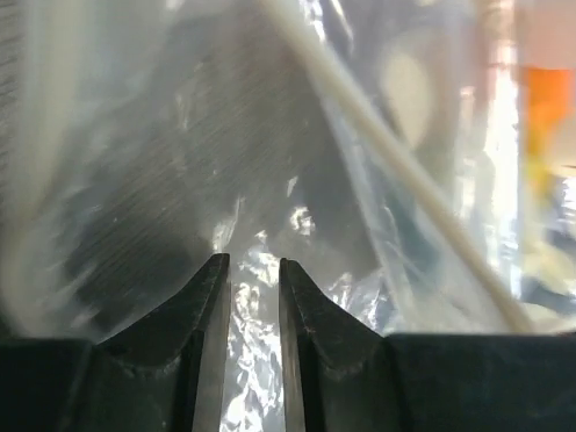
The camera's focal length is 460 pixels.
What is the depth value of the point at 76,165? In mm, please.

98

how much farther is the point at 178,237 compared to the point at 70,319
In mm, please.

29

Determine the additional camera distance of the point at 308,77 over the point at 258,56. In mm, please.

36

What depth does the camera see the point at 127,286 at? In mm, please.

122

Along the viewing direction, how far away is the point at 202,19? In mm, please.

122

